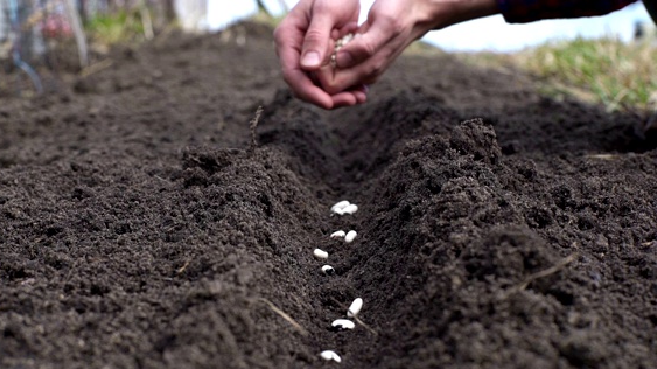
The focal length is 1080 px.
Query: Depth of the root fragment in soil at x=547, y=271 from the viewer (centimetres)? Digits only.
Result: 87.5
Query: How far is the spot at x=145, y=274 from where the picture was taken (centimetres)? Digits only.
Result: 94.9
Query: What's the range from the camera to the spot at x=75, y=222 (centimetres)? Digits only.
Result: 105.1
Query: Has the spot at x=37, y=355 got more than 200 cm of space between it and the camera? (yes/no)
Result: no
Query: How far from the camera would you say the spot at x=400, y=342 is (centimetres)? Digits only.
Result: 88.5
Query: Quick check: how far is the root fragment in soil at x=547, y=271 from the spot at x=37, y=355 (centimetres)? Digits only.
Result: 41.2
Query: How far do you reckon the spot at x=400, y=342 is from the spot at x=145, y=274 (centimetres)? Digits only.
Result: 23.3
